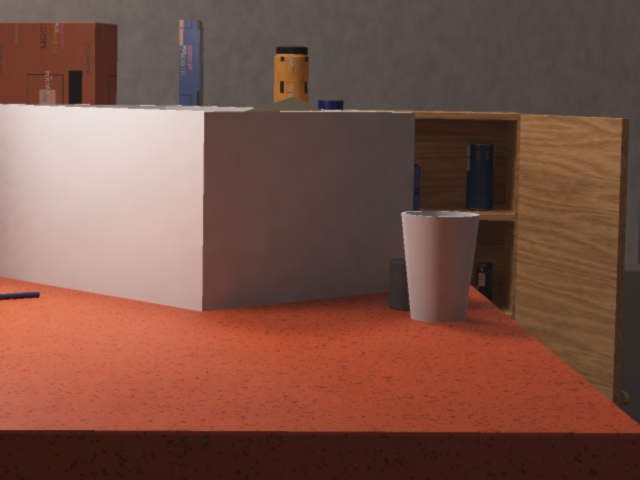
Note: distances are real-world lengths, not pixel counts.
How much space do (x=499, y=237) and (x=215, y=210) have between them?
2014 mm

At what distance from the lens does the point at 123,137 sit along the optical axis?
4.711 ft

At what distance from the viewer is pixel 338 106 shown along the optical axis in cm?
184.6

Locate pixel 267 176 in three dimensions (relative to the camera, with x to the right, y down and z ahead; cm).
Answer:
(-4.6, -5.6, 140.7)

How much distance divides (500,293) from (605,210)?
2.081 ft

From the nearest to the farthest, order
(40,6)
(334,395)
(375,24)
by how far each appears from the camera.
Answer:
(334,395), (40,6), (375,24)

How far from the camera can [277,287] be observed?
1426 millimetres

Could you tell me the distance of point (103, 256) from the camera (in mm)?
1467

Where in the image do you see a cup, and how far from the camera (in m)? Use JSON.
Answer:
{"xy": [439, 263], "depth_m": 1.317}

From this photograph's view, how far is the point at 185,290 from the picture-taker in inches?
54.44

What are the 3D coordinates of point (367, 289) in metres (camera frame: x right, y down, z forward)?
(0.045, 0.046, 1.505)

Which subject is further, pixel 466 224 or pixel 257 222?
pixel 257 222

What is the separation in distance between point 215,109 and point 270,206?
1.123 feet

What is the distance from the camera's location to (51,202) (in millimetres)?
1523

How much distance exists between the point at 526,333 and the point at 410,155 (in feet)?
1.020

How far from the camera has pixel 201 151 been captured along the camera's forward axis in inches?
53.44

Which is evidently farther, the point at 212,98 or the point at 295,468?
the point at 212,98

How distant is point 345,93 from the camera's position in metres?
5.673
